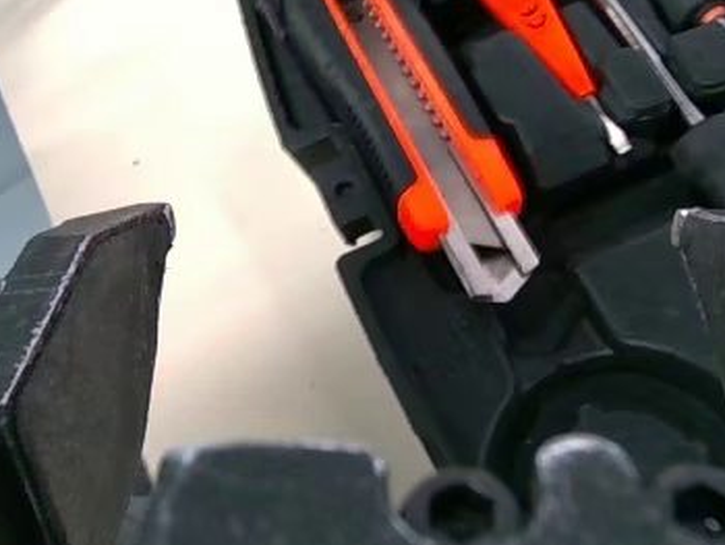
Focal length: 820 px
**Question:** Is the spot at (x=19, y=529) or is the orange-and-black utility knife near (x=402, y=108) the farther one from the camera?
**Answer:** the orange-and-black utility knife near (x=402, y=108)

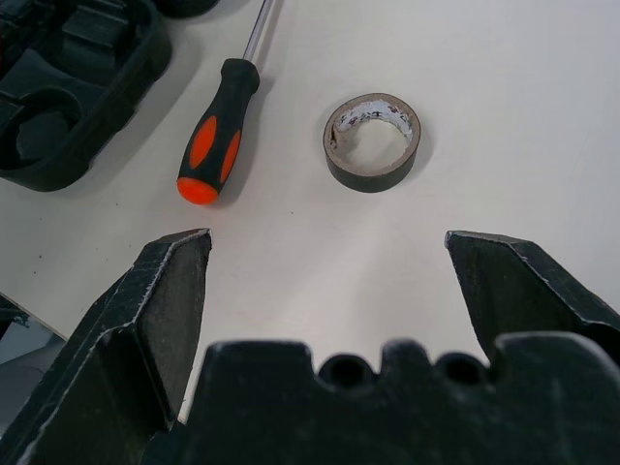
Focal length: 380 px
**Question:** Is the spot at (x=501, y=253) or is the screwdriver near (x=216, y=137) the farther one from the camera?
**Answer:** the screwdriver near (x=216, y=137)

